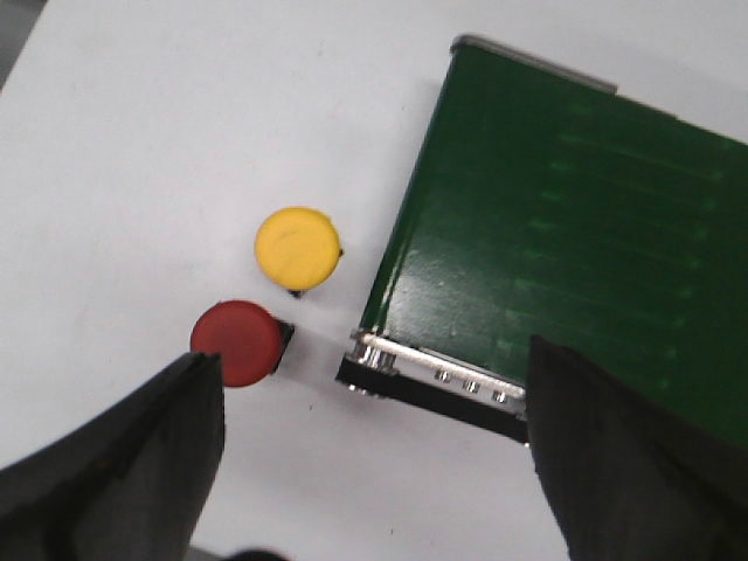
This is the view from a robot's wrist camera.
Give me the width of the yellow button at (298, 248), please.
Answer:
Roughly 3.9 centimeters
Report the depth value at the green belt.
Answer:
Roughly 27.1 centimeters
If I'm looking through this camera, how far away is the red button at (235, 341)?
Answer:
Roughly 25.1 centimeters
